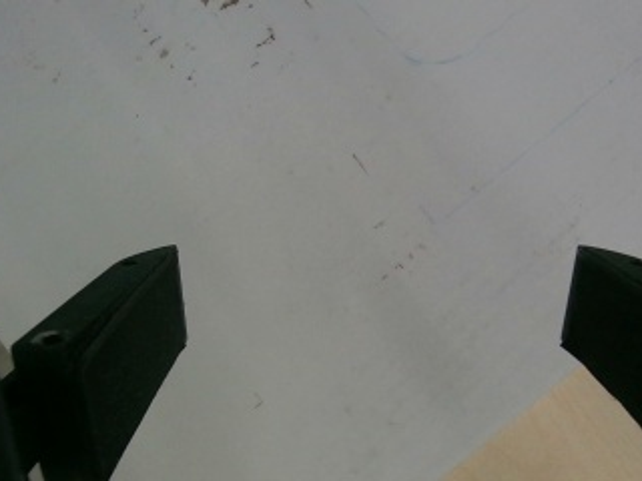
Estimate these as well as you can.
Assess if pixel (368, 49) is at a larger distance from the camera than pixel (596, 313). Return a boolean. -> true
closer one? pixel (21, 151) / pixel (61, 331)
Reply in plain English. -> Pixel (61, 331) is nearer.
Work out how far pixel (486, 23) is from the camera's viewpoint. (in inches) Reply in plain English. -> The depth is 11 inches.
